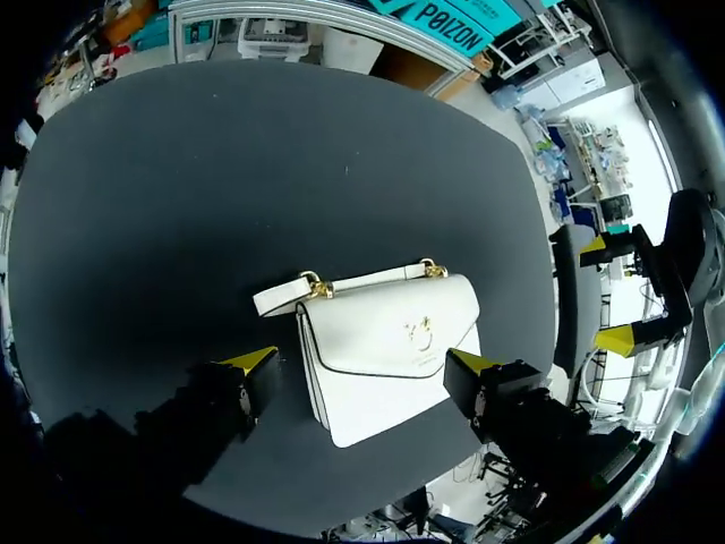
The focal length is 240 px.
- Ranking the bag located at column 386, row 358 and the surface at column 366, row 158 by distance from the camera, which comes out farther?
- That would be the surface at column 366, row 158.
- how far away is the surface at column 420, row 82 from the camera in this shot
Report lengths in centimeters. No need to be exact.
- Roughly 81 centimeters.
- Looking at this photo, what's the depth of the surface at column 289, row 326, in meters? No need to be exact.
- It's 0.22 meters away.
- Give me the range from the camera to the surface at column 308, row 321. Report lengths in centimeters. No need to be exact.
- I'd estimate 19 centimeters.
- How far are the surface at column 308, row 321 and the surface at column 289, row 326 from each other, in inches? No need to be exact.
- It comes to 2 inches.
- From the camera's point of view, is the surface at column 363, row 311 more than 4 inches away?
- yes
